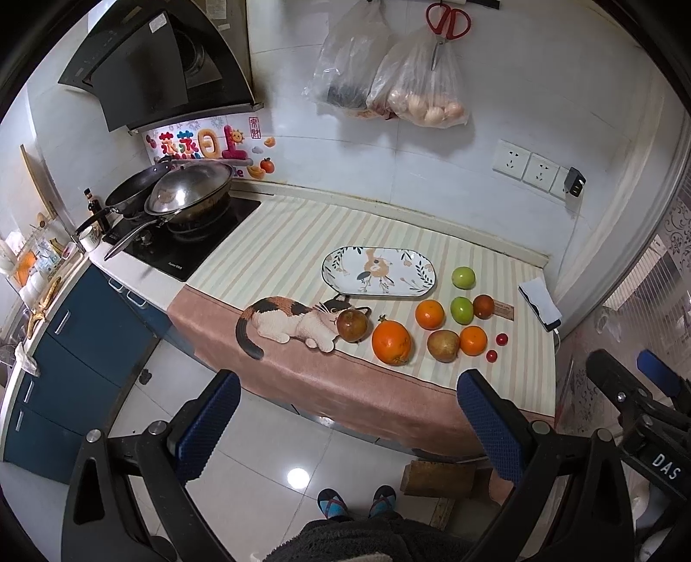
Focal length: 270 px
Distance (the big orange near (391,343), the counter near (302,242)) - 407mm
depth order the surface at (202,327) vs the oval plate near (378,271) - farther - the oval plate near (378,271)
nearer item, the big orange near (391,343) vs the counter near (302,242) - the big orange
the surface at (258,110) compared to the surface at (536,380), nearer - the surface at (536,380)
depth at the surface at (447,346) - 480mm
